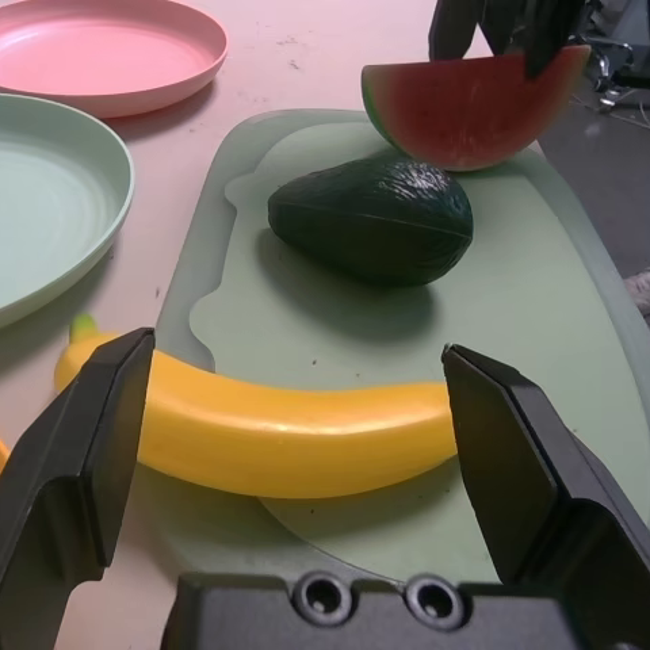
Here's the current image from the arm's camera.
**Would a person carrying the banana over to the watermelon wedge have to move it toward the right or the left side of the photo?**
Right

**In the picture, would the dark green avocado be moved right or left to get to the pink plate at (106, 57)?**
Left

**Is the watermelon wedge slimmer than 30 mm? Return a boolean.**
False

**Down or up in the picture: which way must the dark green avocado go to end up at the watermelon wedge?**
Up

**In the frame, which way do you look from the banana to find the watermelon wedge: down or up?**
Up

